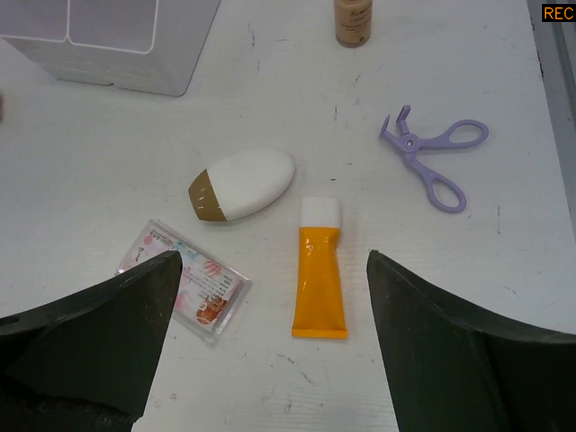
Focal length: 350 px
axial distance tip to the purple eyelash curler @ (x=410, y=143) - 17 centimeters
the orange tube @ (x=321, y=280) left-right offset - right: 3 centimeters
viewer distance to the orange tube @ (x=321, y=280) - 28 centimeters
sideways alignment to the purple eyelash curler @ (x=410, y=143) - right: 11 centimeters
